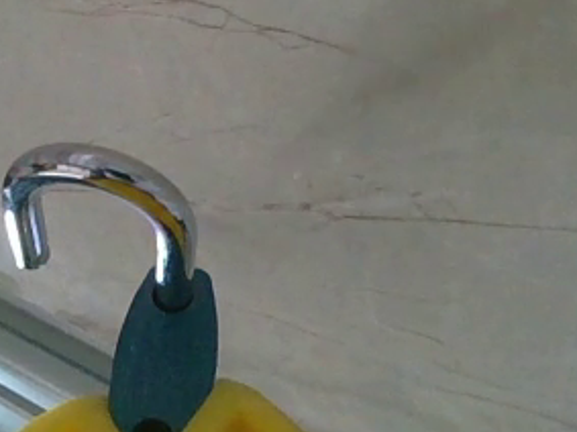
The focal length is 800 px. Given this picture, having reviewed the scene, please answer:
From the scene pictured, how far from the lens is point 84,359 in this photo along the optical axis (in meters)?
0.196

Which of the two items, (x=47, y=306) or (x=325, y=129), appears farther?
(x=47, y=306)

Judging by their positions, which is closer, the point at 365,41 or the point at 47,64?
the point at 365,41

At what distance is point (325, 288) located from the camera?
15.0 centimetres

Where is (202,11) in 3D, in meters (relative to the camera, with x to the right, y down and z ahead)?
(-0.013, -0.032, 0.125)

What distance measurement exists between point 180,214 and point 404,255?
0.058 m

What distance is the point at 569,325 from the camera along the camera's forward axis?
0.135 meters

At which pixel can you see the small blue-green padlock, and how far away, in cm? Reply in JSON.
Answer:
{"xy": [166, 353], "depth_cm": 9.6}

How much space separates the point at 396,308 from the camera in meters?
0.146

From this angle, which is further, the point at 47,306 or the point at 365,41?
the point at 47,306

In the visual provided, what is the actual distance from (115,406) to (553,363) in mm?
81

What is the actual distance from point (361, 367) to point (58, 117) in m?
0.075

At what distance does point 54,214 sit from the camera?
0.550ft

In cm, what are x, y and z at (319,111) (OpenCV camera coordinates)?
(0.5, -1.7, 12.8)

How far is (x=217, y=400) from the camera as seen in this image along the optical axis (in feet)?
0.299

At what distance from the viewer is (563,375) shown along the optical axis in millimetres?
141

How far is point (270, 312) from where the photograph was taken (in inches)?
6.28

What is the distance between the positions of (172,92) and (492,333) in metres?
0.066
